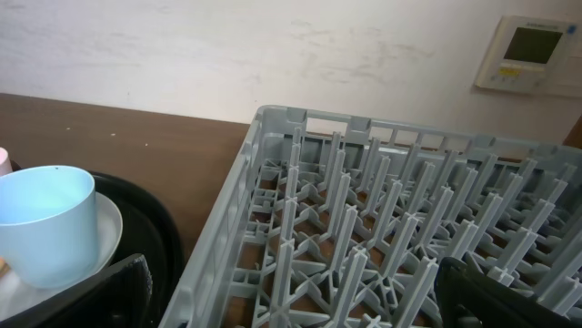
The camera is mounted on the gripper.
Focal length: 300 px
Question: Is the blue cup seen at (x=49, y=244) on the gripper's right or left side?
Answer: Left

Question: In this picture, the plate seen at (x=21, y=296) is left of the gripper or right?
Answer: Left

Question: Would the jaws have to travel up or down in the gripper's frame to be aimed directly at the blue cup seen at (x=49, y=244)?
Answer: Down

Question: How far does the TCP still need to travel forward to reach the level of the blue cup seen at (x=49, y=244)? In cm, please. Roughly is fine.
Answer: 10cm

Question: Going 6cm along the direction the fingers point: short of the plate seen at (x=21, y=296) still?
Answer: Yes

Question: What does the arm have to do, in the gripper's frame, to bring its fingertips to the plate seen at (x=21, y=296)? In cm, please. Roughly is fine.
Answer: Left by 22cm, down by 13cm, forward by 10cm

